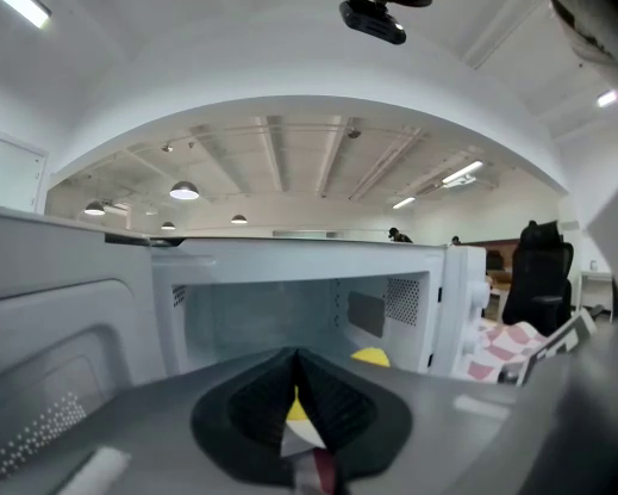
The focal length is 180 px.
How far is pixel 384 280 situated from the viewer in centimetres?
28.8

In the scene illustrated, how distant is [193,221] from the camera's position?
4555mm

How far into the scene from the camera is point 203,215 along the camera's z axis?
4.636 m

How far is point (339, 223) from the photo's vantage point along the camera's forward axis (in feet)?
17.604

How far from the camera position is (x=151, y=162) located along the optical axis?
2.683 m

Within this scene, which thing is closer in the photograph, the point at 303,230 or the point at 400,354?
the point at 400,354

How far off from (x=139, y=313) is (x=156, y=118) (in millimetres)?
1794

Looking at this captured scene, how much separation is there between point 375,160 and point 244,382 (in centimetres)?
436.1

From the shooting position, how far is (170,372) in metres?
0.092

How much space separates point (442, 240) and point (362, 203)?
259.9 centimetres

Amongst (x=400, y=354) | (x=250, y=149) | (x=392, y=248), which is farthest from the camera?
(x=250, y=149)

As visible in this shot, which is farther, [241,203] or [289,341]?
[241,203]

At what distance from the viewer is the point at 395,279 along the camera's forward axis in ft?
0.864

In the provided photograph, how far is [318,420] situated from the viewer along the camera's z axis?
0.076 metres

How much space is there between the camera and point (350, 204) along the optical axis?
5.498m

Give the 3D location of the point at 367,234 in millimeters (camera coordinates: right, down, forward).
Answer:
(1789, -410, 5450)

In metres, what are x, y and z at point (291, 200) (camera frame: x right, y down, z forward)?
(-0.510, -1.372, 5.199)

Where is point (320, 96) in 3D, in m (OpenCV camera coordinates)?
(0.107, -1.080, 1.091)

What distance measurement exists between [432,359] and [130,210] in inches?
216.59

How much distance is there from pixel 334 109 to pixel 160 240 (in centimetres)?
156.8

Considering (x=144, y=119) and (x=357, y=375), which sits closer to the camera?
(x=357, y=375)

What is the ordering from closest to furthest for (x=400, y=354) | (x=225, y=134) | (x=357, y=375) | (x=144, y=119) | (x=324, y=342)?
(x=357, y=375), (x=400, y=354), (x=324, y=342), (x=144, y=119), (x=225, y=134)

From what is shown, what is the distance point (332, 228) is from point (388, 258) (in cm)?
521.6
